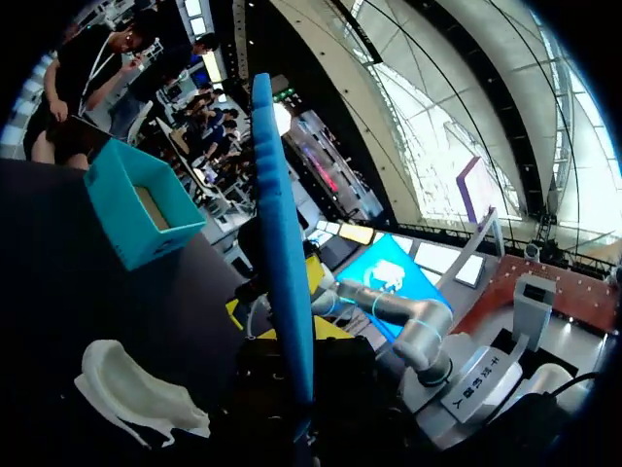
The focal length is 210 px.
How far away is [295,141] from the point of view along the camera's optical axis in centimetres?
584.5

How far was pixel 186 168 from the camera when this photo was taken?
5.548 ft

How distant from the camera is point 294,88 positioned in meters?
5.473

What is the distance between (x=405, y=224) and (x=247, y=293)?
700.2 centimetres

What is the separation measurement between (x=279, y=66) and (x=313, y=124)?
2.367m

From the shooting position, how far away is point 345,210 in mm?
6654

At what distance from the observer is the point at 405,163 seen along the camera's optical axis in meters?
4.915

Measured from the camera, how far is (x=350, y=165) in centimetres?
637.7

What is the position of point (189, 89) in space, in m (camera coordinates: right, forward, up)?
(-2.905, 3.341, 3.601)

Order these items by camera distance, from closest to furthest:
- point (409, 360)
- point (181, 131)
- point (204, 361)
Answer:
point (204, 361) < point (409, 360) < point (181, 131)

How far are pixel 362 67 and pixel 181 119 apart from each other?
4.351 m

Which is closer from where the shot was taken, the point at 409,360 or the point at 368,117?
the point at 409,360

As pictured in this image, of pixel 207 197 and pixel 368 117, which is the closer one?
pixel 207 197

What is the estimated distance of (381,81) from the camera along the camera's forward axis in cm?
370.6

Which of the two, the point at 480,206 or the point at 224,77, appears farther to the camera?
the point at 224,77

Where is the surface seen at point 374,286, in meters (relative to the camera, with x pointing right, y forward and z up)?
(0.575, 1.717, -0.425)

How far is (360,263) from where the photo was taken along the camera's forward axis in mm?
1797

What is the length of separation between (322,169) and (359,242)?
2595 millimetres

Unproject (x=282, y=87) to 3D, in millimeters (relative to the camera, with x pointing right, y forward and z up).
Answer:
(-854, 5191, 4773)

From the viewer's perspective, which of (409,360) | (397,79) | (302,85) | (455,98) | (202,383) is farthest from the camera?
(302,85)

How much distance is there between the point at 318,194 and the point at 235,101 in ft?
13.584

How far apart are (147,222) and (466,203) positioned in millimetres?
2604

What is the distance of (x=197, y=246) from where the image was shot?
811 millimetres
